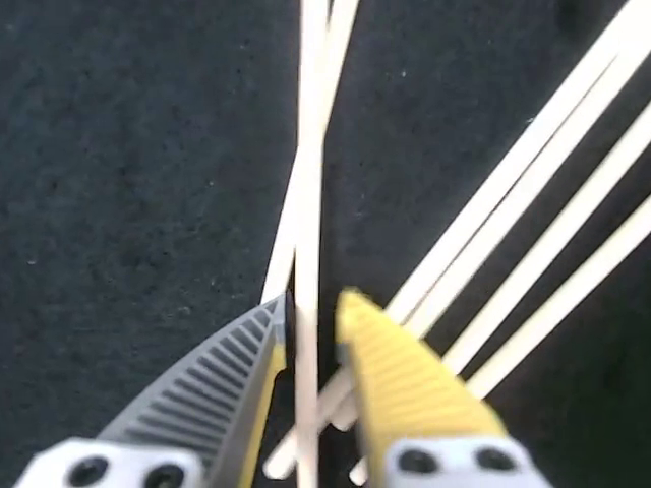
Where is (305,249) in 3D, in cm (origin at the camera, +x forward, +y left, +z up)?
(11.6, 0.2, -0.3)

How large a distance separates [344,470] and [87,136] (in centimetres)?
11.1

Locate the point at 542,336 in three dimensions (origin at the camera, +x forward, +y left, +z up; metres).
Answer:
(0.120, -0.059, -0.025)

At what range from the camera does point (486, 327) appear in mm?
120

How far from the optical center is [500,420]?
126mm

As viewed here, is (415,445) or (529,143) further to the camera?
(529,143)

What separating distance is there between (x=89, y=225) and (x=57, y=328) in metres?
0.030

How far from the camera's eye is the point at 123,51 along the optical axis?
0.107 metres

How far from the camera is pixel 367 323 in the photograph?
10.9 centimetres

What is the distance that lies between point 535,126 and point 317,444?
0.099m

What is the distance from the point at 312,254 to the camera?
0.116m

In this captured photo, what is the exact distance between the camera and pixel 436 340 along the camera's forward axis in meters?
0.122

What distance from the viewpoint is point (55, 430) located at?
0.129m

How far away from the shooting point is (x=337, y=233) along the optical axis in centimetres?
11.5

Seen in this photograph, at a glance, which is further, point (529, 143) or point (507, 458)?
point (529, 143)

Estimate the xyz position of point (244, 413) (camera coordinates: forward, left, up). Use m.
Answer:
(0.090, 0.014, -0.034)

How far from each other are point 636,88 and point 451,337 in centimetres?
7.3

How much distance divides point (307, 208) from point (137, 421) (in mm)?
59

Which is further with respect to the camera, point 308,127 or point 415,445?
point 308,127

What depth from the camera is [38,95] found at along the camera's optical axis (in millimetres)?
109

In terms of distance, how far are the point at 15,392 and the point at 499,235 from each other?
0.136 m
